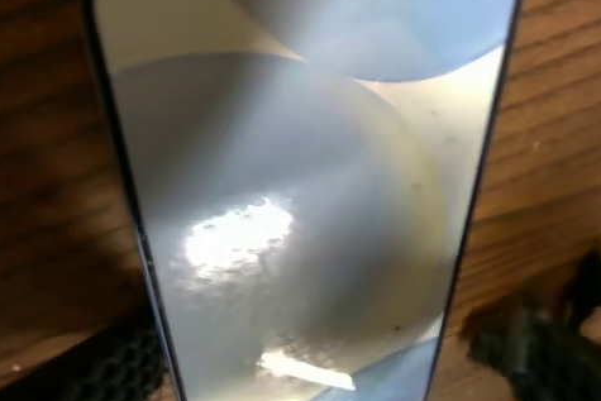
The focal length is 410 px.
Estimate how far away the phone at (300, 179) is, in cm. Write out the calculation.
Actual size ≈ 6.3 cm
Opposite edges: (124, 179), (478, 179)
Size in the image = 478 − 124 = 354 px
Distance = focal length × actual size / size in the image = 410 × 6.3 / 354 = 7.3 cm
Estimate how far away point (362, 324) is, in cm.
8.9
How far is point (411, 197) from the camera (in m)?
0.076
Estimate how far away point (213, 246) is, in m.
0.077
